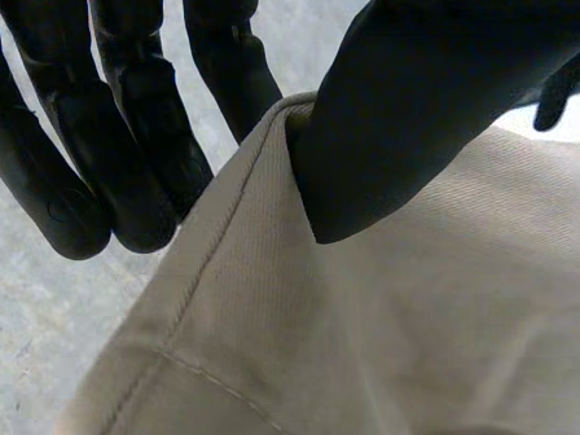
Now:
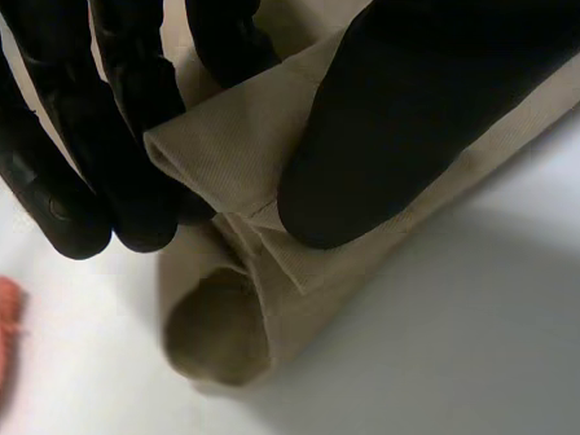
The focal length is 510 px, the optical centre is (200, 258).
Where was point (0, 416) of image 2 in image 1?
out of view
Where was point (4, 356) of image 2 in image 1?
out of view
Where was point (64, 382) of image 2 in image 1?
out of view
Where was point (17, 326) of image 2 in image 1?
out of view
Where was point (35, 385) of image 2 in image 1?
out of view
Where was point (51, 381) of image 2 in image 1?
out of view
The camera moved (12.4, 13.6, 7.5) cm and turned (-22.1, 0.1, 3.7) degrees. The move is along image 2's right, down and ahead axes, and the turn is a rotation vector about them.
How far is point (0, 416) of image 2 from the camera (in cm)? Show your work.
Same point in image 1: out of view, so can't triangulate
Depth ≈ 22.2 cm
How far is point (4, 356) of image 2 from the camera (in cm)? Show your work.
Same point in image 1: out of view, so can't triangulate
Depth ≈ 23.5 cm
